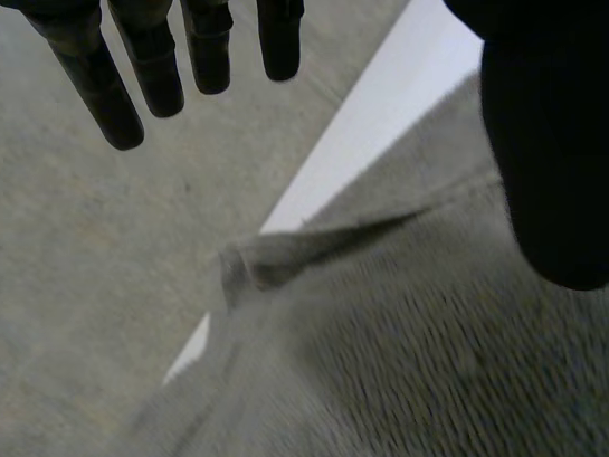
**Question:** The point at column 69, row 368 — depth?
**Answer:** 460 millimetres

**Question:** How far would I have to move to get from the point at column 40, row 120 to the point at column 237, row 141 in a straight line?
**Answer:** 209 millimetres

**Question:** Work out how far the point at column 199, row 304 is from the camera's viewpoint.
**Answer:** 514 millimetres

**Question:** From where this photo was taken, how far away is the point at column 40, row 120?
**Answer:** 442 millimetres

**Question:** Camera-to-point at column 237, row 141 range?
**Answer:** 526 millimetres

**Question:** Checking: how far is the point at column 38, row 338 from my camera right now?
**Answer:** 448 millimetres

